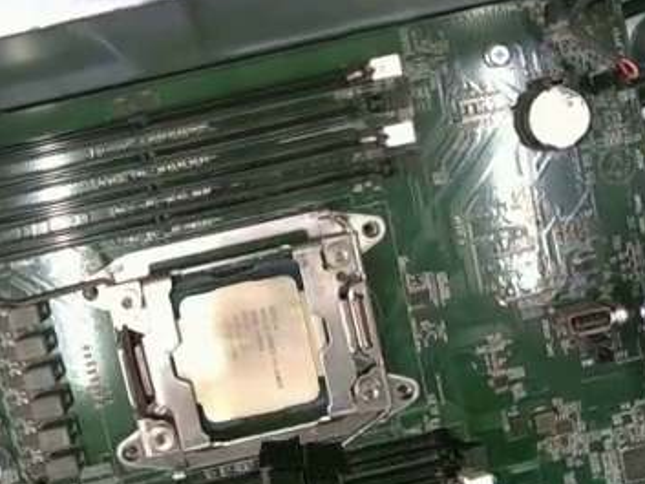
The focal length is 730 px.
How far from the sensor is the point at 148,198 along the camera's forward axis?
0.235 m

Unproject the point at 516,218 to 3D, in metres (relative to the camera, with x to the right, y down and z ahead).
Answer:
(0.065, -0.008, 0.251)

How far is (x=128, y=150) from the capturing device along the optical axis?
0.232 meters

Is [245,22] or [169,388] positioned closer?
[245,22]

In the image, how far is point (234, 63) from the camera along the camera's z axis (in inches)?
9.00

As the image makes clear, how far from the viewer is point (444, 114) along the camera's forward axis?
0.244 metres

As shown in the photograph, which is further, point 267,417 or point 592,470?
point 592,470

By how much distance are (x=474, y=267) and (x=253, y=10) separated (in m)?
0.126

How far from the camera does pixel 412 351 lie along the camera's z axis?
25.4 cm

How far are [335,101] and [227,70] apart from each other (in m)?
0.037

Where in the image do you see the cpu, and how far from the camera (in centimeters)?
[251, 353], 23.9 centimeters

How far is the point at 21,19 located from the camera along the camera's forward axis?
0.083 meters

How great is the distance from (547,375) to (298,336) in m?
0.089

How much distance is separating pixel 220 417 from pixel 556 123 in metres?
0.147

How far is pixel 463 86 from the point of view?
0.798 ft

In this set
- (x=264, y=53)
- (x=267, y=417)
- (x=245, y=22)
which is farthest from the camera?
(x=267, y=417)

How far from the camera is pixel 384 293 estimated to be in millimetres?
250

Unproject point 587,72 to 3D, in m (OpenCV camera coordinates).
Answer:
(0.089, -0.057, 0.247)
